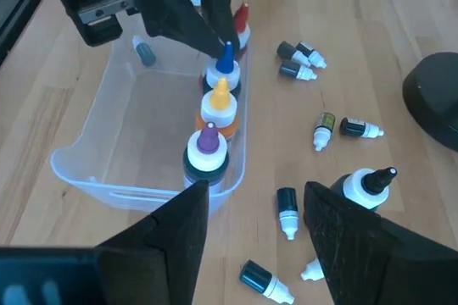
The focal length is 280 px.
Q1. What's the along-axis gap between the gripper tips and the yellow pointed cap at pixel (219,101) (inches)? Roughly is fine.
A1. 4 in.

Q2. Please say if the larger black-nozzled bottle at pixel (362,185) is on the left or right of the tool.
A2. Right.

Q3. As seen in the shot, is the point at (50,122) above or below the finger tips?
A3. Above.

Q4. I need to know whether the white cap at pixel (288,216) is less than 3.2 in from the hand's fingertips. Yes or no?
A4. No.

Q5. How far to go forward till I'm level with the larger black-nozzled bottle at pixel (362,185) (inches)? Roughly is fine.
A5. 3 in.

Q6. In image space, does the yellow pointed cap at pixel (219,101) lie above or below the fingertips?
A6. Above.

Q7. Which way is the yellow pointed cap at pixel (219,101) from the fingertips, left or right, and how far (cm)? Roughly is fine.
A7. Left 2 cm.

